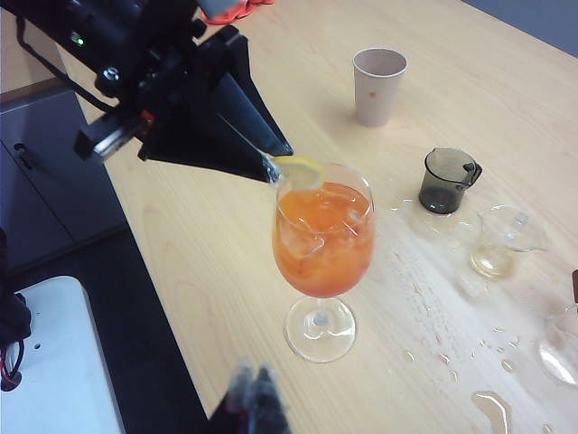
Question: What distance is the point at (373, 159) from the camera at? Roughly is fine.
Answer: 581 millimeters

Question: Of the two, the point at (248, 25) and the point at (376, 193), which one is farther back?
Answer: the point at (248, 25)

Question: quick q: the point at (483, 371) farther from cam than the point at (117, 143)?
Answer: yes

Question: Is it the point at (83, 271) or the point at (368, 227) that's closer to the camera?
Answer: the point at (368, 227)

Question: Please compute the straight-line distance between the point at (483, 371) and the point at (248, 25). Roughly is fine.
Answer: 761 millimeters

